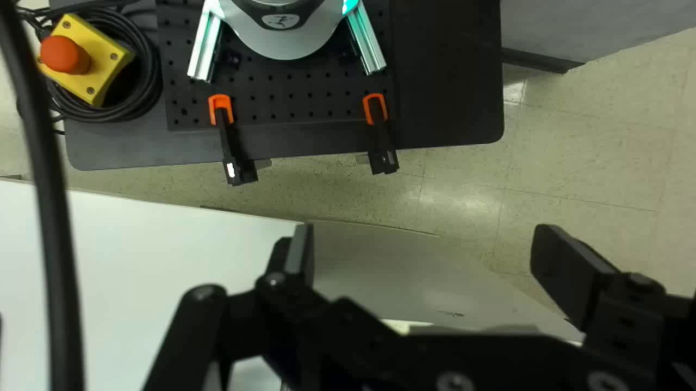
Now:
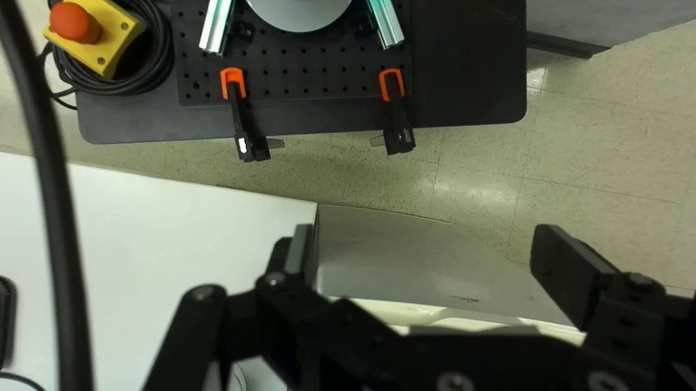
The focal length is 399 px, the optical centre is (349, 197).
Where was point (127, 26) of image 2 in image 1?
[116, 56]
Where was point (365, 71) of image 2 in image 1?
[349, 95]
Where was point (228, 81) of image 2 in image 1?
[216, 107]
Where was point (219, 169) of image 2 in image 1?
[206, 186]
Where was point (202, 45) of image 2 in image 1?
[190, 73]
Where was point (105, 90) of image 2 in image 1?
[94, 118]
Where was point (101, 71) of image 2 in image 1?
[90, 100]
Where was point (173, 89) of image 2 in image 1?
[162, 115]
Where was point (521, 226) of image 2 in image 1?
[505, 237]
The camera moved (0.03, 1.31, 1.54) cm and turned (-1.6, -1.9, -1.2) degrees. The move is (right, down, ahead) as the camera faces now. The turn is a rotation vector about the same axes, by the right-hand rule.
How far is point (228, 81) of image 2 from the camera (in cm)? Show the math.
Same point in image 1: (216, 107)
Lens distortion: small
Without the rotation = (216, 107) rotated by (1.6, 1.9, 1.2) degrees = (232, 94)
Shift in y = 94 - 81 = 13 px
Pixels from centre = 94 - 197 = -103 px
Depth = (focal length * move down - pixels from centre * move ahead) / shift = (399 * 1.31 - (-103) * 1.54) / 13 = (522.69 - (-158.62)) / 13 = 681.31 / 13 = 52.4 cm
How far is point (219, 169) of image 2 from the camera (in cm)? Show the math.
Same point in image 1: (206, 186)
Lens distortion: small
Without the rotation = (206, 186) rotated by (1.6, 1.9, 1.2) degrees = (221, 172)
Shift in y = 172 - 169 = 3 px, too small to triangulate
Depth by eye: about 145.0 cm
